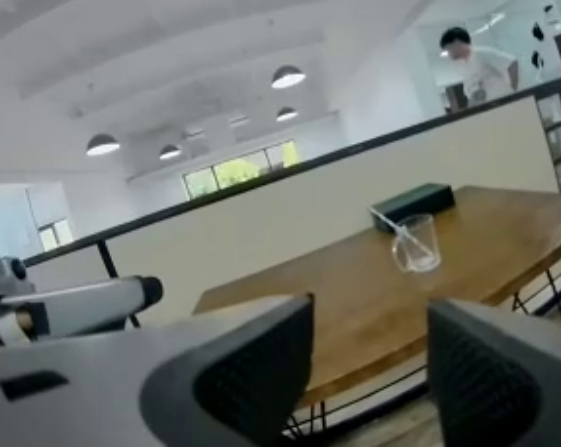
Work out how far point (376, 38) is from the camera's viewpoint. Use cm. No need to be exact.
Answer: That's 316cm.
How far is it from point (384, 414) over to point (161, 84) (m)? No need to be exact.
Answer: Somewhere around 5.76m.
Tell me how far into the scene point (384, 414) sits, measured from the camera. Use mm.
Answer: The camera is 1056mm from point (384, 414).
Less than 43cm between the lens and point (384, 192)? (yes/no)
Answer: No
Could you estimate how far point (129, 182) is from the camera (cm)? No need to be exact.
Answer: Depth: 650cm.
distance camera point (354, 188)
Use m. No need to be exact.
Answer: That's 0.96m.
